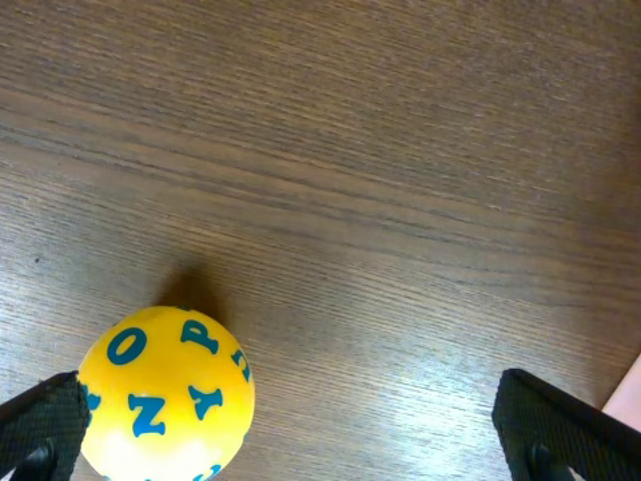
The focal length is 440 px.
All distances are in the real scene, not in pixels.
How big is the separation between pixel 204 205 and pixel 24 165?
7.1 cm

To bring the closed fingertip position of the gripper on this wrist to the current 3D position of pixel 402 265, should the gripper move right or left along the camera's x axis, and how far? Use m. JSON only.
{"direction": "right", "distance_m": 0.041}

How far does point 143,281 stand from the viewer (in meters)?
0.18

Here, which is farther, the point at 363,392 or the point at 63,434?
the point at 363,392

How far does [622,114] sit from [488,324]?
0.10 meters

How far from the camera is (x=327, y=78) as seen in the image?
0.16 metres

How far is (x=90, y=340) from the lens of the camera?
0.620ft

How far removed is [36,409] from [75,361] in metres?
0.14

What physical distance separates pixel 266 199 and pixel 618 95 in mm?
138

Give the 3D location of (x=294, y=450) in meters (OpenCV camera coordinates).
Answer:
(-0.013, 0.106, 0.217)

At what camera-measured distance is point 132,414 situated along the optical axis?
12.8cm

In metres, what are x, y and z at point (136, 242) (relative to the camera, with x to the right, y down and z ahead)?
(-0.076, 0.001, 0.175)

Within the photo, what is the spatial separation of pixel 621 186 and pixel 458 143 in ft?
0.23

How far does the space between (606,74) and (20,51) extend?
21.3cm

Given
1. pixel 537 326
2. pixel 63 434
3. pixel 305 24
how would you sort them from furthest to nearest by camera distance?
1. pixel 537 326
2. pixel 305 24
3. pixel 63 434

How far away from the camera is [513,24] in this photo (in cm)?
15.6

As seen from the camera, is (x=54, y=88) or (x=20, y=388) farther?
(x=20, y=388)

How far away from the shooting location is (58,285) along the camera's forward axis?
17.9cm

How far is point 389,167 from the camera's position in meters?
0.17

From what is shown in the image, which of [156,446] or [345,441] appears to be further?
[345,441]

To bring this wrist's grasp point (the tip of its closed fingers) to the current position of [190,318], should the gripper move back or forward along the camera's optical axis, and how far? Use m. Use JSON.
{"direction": "forward", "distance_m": 0.059}

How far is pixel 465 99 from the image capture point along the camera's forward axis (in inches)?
6.45

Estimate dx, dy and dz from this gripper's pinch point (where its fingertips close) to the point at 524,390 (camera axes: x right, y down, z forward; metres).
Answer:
(0.047, -0.004, -0.008)

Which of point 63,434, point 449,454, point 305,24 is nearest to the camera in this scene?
point 63,434

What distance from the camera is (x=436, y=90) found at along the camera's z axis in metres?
0.16

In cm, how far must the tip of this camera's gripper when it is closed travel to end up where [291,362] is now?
10.7

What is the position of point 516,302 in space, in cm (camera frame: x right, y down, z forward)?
(8.5, 2.7, 19.5)
